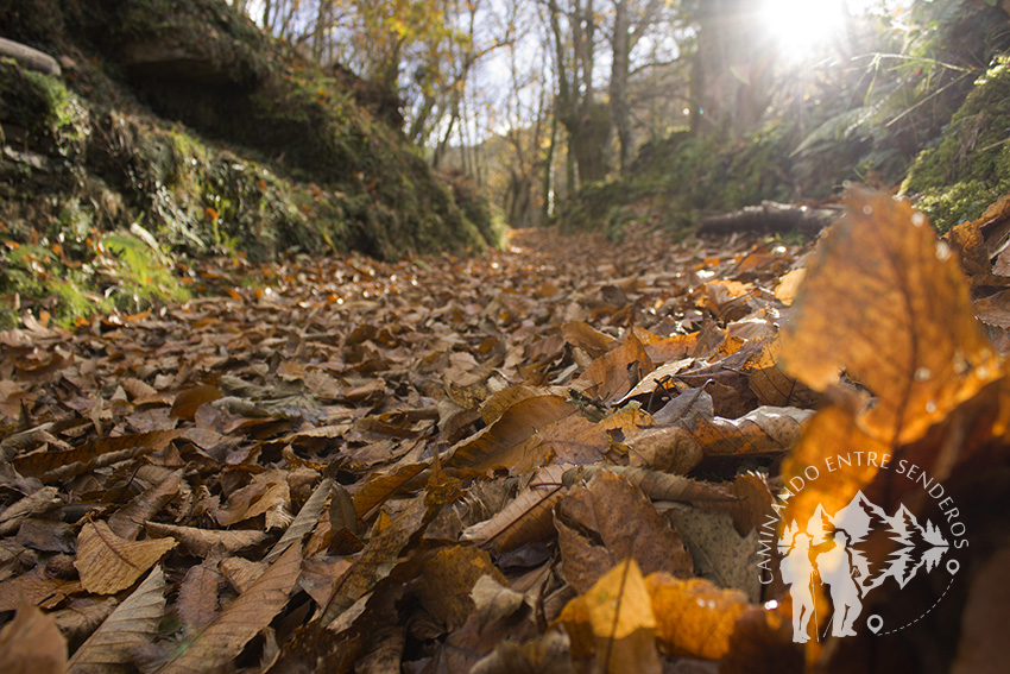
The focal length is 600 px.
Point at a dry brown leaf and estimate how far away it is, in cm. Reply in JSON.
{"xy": [894, 306], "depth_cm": 17.4}
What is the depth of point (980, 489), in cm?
18.7
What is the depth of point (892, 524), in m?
0.193
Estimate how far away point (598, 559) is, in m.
0.247
